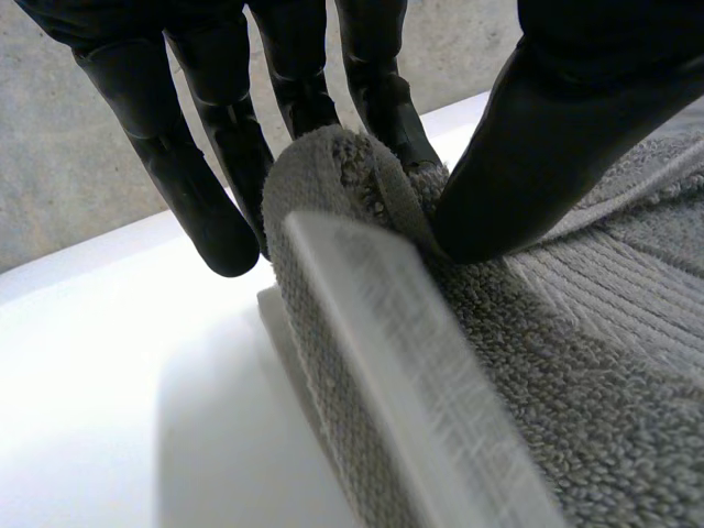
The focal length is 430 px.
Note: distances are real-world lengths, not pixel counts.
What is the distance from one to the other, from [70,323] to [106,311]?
0.097 ft

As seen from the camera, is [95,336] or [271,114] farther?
[271,114]

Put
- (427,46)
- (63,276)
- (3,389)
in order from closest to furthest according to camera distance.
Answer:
(3,389)
(63,276)
(427,46)

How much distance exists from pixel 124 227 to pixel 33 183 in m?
0.105

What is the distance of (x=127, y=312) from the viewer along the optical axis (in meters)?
0.317

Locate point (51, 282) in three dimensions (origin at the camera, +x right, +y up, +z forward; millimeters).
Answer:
(-303, -15, 429)

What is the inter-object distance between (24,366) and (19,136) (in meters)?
0.321

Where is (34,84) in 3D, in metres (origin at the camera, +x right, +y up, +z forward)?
(-0.348, 0.201, 0.468)

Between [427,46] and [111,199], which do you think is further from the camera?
[427,46]

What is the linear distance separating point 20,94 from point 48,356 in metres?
0.342

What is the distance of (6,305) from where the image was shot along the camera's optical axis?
409mm

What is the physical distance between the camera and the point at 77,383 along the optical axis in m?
0.254

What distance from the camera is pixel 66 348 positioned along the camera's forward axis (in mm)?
297

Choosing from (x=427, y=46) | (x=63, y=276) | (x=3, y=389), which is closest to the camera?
(x=3, y=389)

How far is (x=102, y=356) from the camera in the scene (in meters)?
0.272

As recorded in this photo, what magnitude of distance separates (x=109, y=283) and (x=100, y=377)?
15.2 cm

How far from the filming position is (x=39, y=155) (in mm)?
490

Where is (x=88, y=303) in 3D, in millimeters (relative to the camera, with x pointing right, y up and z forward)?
(-218, -29, 352)

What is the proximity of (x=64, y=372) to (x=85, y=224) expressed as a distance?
0.324m

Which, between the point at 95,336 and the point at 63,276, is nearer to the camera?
the point at 95,336

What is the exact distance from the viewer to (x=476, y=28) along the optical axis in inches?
25.43

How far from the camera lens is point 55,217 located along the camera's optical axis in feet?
1.691

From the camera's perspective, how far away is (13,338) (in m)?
0.336
